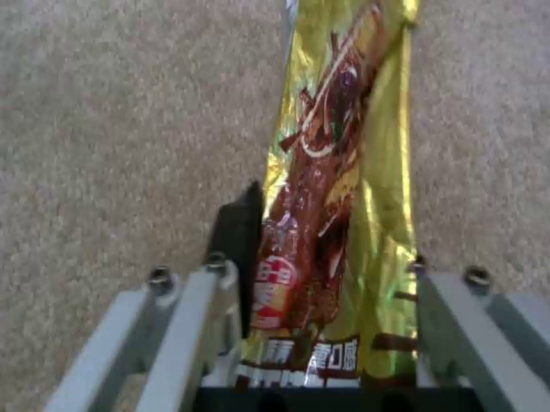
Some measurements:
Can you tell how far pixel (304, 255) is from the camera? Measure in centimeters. Around 10.6 cm
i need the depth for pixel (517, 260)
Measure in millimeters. Around 134 mm
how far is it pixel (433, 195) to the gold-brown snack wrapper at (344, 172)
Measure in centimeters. Around 6.0 cm
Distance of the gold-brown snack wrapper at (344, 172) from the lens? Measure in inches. Around 4.6 in
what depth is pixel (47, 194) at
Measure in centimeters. Around 13.5 cm
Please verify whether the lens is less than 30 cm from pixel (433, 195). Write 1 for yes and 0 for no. 1
